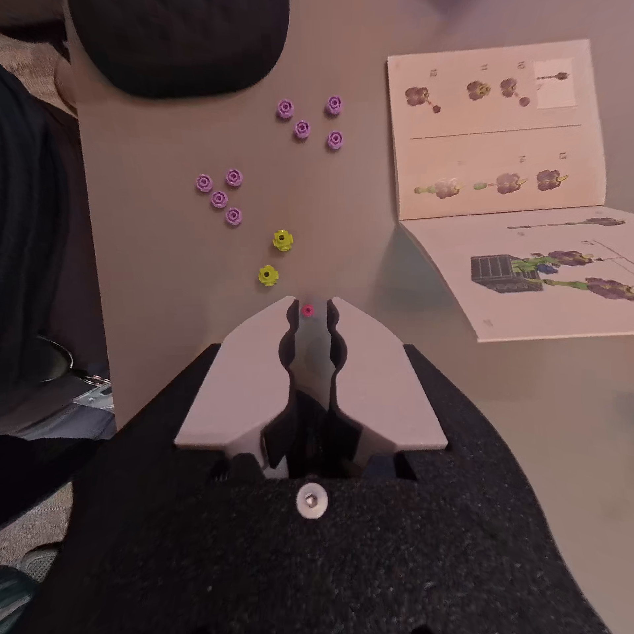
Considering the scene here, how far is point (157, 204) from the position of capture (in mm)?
167

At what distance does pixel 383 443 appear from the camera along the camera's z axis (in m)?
0.07

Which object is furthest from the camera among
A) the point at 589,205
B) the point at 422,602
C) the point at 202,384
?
the point at 589,205

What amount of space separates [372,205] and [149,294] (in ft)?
0.49

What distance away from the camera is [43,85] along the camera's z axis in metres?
0.95

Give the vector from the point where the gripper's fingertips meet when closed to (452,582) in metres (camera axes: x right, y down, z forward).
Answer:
(0.023, 0.049, -0.104)

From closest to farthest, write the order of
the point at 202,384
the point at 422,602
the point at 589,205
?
the point at 422,602 → the point at 202,384 → the point at 589,205

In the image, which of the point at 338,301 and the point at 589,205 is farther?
the point at 589,205

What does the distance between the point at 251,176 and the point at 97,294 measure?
0.14m

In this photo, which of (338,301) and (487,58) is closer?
(338,301)

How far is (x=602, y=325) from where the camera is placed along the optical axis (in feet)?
0.28

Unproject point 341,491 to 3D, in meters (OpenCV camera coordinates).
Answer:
(0.005, 0.034, 0.051)

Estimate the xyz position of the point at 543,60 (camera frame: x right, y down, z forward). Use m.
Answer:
(0.136, -0.154, 0.160)

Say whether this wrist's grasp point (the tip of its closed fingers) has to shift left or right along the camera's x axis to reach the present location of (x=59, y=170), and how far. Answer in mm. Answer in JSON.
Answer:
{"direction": "left", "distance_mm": 168}

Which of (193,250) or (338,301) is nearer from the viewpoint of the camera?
(338,301)

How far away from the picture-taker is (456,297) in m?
0.10

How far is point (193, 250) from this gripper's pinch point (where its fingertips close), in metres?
0.09

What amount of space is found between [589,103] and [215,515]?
10.53 inches

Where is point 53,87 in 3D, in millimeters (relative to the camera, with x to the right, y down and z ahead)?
(-937, -818, 947)

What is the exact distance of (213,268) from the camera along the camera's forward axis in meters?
0.17

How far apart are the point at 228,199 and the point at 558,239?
6.97 inches

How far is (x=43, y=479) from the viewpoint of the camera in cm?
33.2

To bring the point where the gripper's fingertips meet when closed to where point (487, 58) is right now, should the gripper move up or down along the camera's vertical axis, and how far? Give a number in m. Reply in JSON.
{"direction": "up", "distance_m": 0.148}

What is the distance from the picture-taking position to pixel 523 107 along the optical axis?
15.9cm

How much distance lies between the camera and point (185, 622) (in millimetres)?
37

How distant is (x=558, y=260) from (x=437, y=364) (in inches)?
3.08

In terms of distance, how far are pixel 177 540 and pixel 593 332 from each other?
12.1 centimetres
